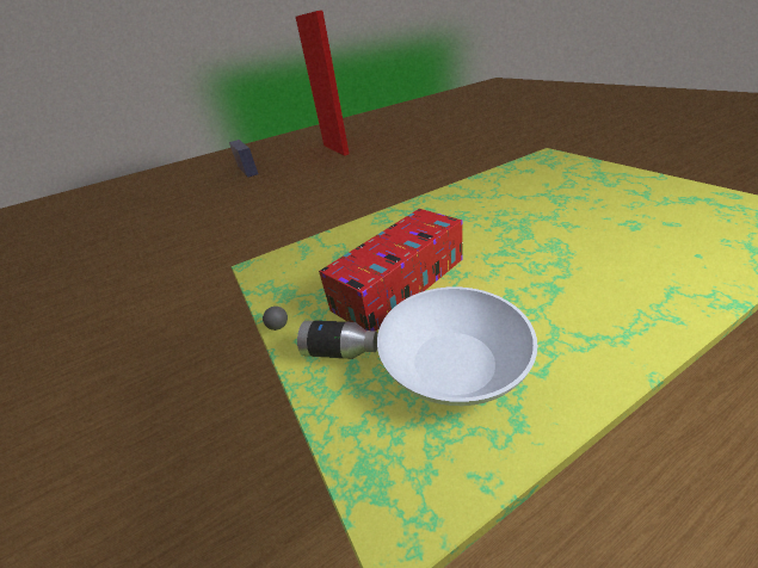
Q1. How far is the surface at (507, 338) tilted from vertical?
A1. About 44°.

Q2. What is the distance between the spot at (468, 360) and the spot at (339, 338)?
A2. About 7.1in.

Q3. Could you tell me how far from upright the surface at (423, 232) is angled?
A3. About 90°.

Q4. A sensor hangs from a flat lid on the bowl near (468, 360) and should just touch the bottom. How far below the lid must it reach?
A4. About 2.0in.

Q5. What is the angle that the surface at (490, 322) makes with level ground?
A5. About 46°.

